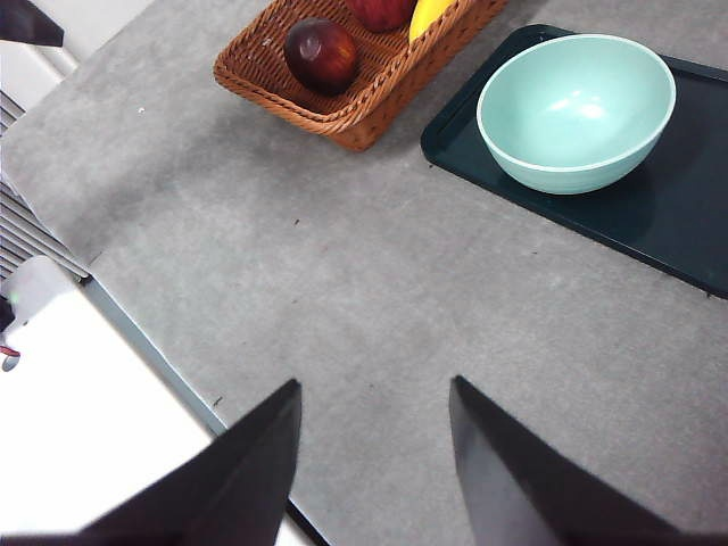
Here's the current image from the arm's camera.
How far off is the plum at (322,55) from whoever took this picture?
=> The plum at (322,55) sits 452 mm from the camera.
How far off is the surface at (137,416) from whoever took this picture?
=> The surface at (137,416) sits 391 mm from the camera.
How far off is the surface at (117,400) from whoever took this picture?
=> The surface at (117,400) sits 404 mm from the camera.
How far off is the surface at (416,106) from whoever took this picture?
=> The surface at (416,106) sits 463 mm from the camera.
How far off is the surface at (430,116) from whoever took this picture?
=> The surface at (430,116) sits 451 mm from the camera.
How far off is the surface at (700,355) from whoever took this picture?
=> The surface at (700,355) sits 290 mm from the camera.
